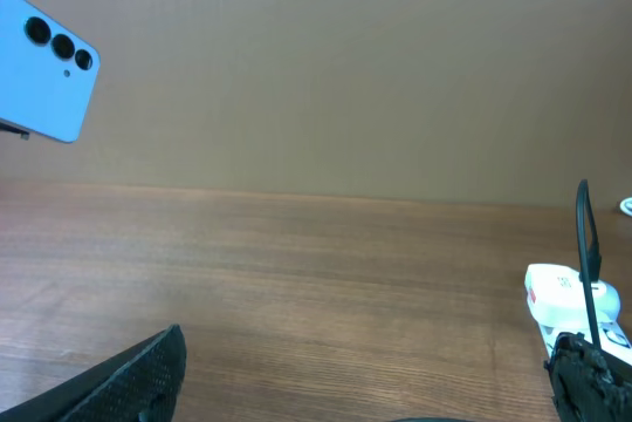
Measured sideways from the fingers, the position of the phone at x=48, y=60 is 20cm left.
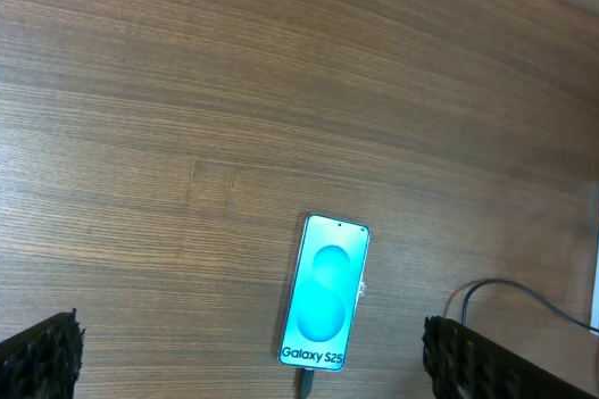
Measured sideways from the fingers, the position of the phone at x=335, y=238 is 7cm right.
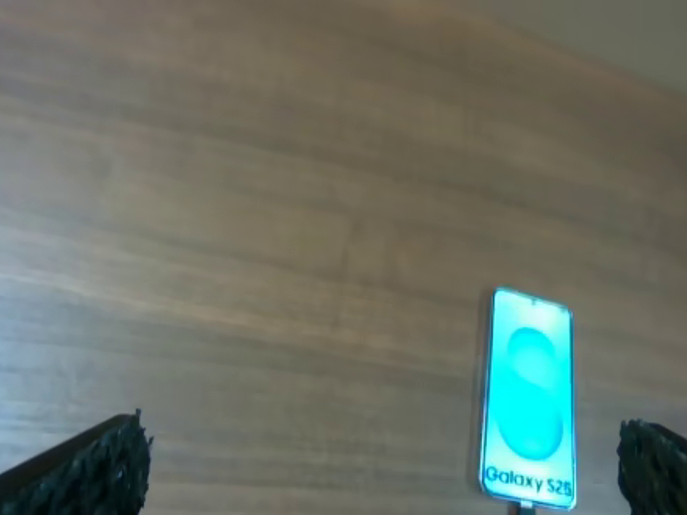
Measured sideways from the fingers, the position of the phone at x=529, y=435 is 9cm right.
